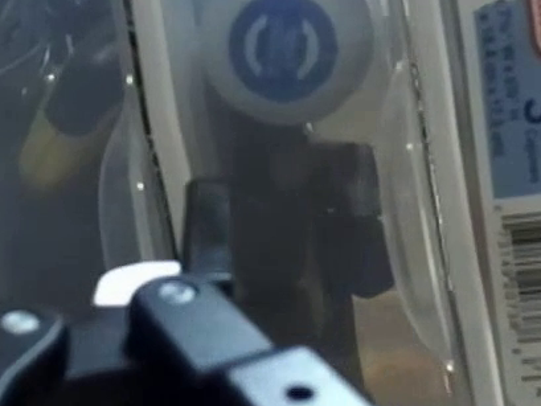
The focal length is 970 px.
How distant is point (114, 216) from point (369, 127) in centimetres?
5.3

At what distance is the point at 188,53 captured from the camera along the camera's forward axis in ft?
0.636

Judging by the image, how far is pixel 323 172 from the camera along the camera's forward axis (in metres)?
0.194

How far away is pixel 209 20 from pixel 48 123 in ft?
0.143

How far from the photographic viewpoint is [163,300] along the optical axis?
0.395ft

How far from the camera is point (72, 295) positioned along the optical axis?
207 millimetres

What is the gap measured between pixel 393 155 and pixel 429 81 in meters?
0.016

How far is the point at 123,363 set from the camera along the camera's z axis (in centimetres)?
11.7

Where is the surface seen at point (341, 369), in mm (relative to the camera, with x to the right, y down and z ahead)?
(15, 34, 202)

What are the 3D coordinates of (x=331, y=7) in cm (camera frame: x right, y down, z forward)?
(1.2, -3.9, 18.9)

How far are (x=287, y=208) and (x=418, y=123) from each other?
31 millimetres

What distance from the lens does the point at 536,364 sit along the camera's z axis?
0.195m

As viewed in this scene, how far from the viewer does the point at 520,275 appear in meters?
0.193

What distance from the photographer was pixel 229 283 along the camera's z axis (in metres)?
0.131

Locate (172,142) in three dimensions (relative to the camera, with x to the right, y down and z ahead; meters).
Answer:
(-0.020, -0.012, 0.194)

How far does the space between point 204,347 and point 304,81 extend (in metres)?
0.093

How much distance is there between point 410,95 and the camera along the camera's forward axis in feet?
0.613

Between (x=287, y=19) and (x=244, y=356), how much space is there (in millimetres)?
101
